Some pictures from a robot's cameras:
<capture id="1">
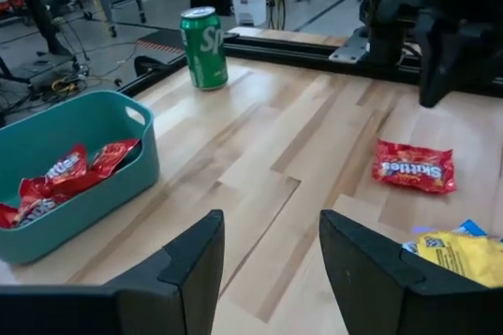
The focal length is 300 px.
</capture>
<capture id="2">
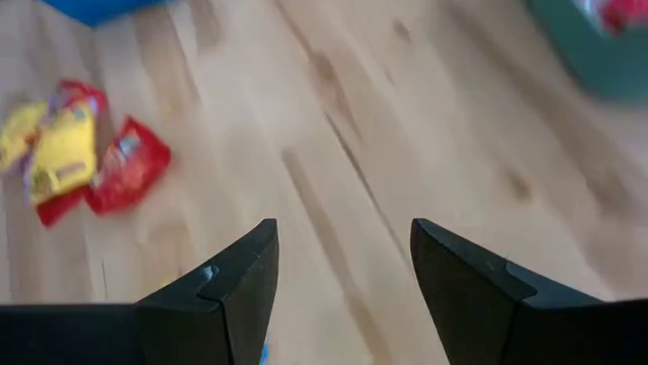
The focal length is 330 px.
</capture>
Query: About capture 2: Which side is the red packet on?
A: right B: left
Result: B: left
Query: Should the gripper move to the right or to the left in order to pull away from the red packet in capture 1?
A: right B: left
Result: B: left
